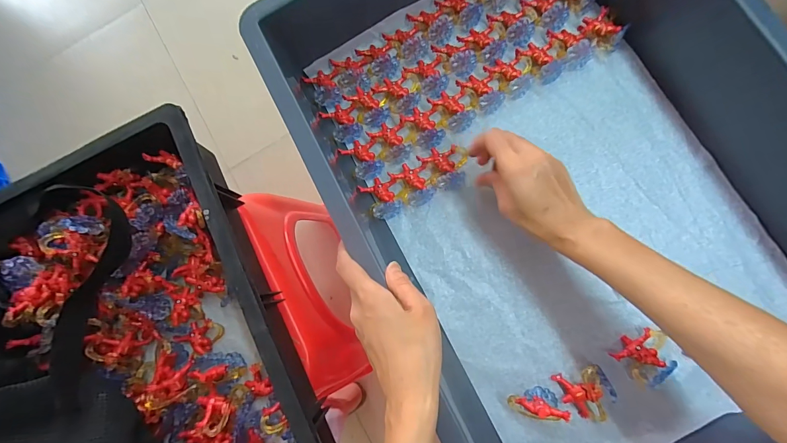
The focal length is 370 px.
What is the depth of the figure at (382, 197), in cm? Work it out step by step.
Edges: (374, 178), (395, 216)
True span ~ 5.0 cm
Apparent span = sqrt((395 - 374)**2 + (216 - 178)**2) = 43 px
Distance = focal length * true span / apparent span = 370 * 5.0 / 43 = 43.0 cm
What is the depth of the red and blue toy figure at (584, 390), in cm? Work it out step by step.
Edges: (550, 379), (607, 379)
True span ~ 5.8 cm
Apparent span = 607 - 550 = 57 px
Distance = focal length * true span / apparent span = 370 * 5.8 / 57 = 37.6 cm
